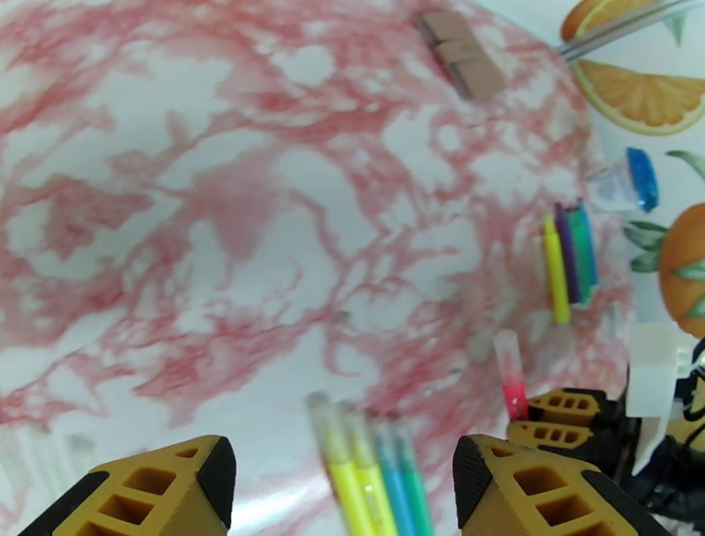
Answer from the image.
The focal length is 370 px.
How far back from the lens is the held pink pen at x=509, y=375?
224 mm
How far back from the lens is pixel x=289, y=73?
227 mm
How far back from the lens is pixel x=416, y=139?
276 mm
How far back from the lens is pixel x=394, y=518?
210 mm
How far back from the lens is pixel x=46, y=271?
142 mm
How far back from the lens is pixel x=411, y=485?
220 mm
